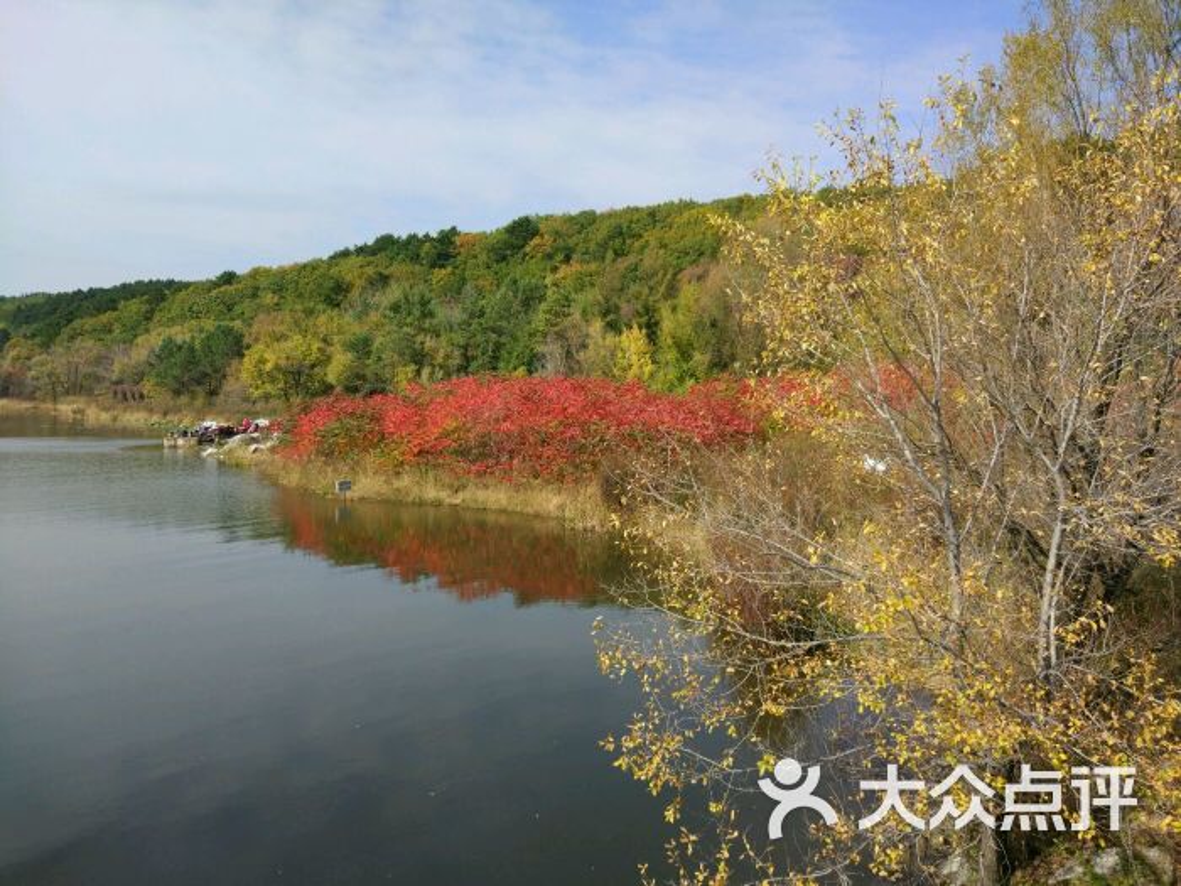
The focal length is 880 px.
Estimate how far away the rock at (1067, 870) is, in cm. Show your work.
Endpoints: (1048, 878), (1091, 878)
True size ~ 25.0 cm
Size in pixels = 1091 - 1048 = 43 px
Depth = focal length * true size / size in pixels = 880 * 25.0 / 43 = 511.6 cm
